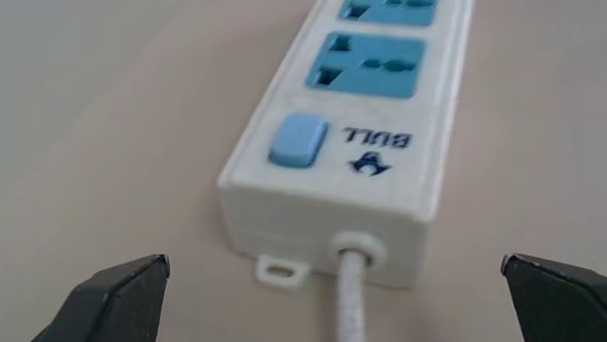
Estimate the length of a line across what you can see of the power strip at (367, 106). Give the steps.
Actual size ≈ 5.2 cm
Edges: (268, 88), (452, 122)
Size in the image = sqrt((452 - 268)^2 + (122 - 88)^2) = 187 px
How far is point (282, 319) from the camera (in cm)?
14.1
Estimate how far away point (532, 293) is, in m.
0.093
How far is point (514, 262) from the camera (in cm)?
10.0
